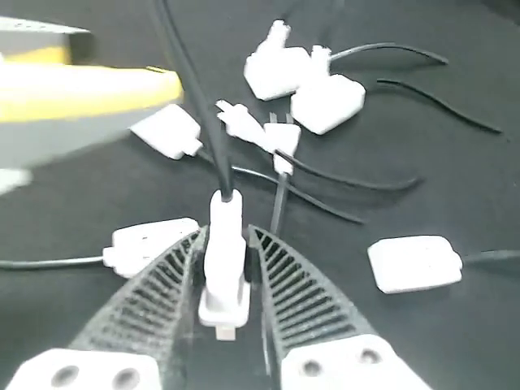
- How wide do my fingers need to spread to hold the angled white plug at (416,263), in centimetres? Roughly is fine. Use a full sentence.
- For the angled white plug at (416,263), the width is 3 centimetres.
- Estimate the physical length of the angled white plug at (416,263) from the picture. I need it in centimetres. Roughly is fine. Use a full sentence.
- The actual length of the angled white plug at (416,263) is close to 5 centimetres.
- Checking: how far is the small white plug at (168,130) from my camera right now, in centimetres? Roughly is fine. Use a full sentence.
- The distance from the camera to the small white plug at (168,130) is 26 centimetres.
